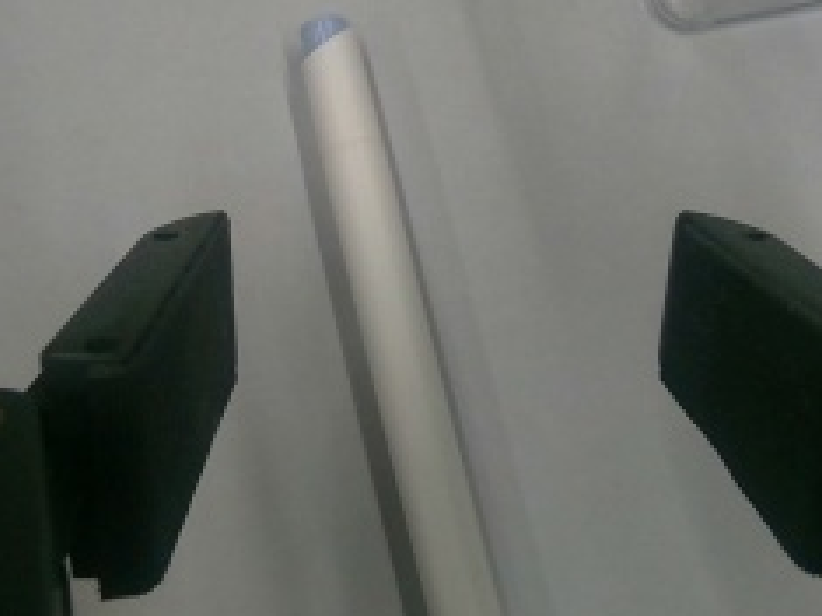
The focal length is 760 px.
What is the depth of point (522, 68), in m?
0.166
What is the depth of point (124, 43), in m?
0.163
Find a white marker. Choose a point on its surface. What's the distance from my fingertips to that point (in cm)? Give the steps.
Where the fingertips would meet: pixel (430, 261), depth ≈ 11.2 cm
White marker: pixel (449, 554), depth ≈ 13.8 cm
Forward = object depth - fingertip depth = 13.8 - 11.2 = 2.6 cm
Right of the fingertips ≈ 0.6 cm
Down from the fingertips ≈ 5.5 cm
Total distance = √(forward² + right² + down²) = √(2.6² + 0.6² + 5.5²) = 6.1 cm
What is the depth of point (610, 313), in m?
0.154
